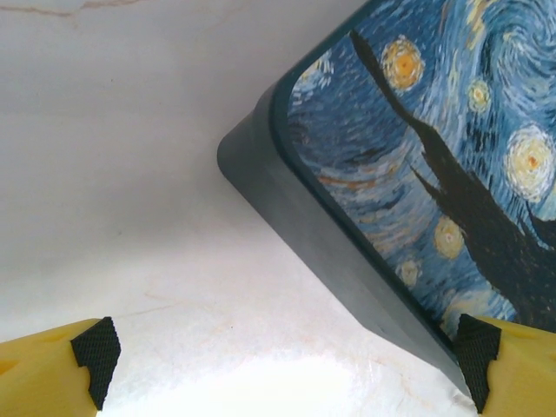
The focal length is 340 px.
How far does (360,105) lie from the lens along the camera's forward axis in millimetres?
82

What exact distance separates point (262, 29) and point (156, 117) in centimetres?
6.1

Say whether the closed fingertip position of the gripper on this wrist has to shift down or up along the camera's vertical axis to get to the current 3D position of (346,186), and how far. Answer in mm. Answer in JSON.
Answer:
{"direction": "up", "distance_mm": 40}

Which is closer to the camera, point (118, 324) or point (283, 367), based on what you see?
point (118, 324)

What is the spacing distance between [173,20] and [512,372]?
0.518 feet

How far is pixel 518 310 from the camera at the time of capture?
10.2cm

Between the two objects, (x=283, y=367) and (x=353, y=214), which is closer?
(x=353, y=214)

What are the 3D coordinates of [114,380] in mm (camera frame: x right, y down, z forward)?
(-64, 67, 131)

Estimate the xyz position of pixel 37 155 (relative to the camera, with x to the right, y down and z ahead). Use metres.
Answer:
(-0.086, -0.019, 0.121)

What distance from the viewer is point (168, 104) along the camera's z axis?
13.6 cm

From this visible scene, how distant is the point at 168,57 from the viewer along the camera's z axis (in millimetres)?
136

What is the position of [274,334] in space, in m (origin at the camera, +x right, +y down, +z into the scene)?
(-0.002, 0.057, 0.154)

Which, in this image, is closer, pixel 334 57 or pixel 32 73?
pixel 334 57

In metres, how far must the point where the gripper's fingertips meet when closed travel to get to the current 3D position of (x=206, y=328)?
0.061

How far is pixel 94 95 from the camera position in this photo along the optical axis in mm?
127

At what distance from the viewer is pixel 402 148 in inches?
3.43

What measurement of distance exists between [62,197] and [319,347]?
0.127 meters

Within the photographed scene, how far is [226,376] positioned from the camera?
0.147m

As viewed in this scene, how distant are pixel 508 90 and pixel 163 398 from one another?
165 mm

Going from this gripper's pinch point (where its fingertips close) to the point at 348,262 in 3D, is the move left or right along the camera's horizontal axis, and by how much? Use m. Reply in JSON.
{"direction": "right", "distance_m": 0.019}

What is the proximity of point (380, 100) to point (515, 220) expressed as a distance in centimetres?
5.8

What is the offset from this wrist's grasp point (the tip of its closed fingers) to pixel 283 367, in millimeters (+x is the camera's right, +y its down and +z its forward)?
(1, 39, 63)

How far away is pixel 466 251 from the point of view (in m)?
0.095

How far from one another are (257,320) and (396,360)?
83 millimetres

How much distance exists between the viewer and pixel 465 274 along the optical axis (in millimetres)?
94

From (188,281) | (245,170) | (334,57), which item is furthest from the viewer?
(188,281)

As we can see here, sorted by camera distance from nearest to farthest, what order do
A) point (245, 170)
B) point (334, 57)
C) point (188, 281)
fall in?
point (334, 57) < point (245, 170) < point (188, 281)
